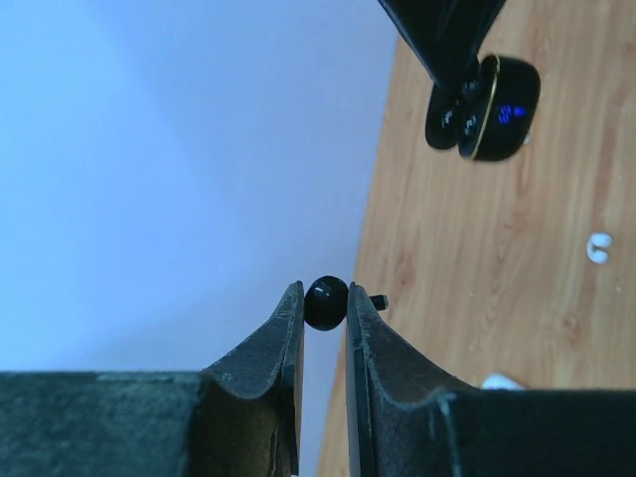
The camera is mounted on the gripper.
(1) What's the camera depth reading for the surface at (103, 82)? I need it in m.
Solution: 0.614
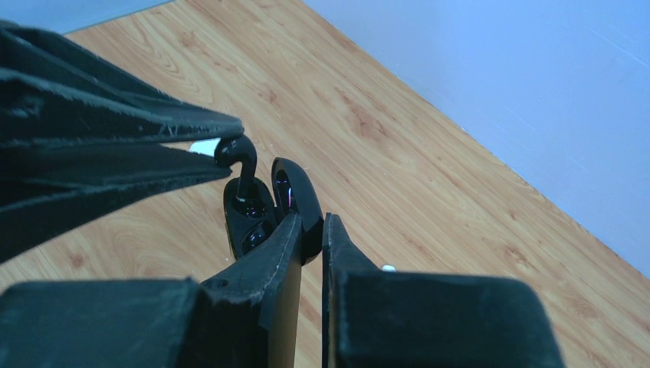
(2) What's the camera depth reading for the surface at (92, 151)? I need it in m.
Solution: 0.114
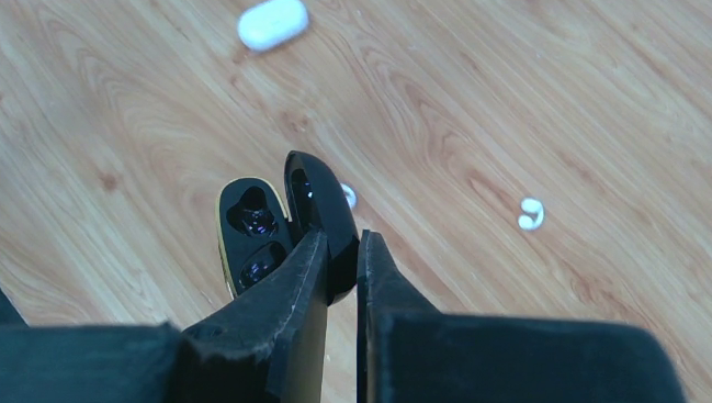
(3) What's the camera depth reading for the surface at (183, 26)? I need it in m.
Solution: 0.443
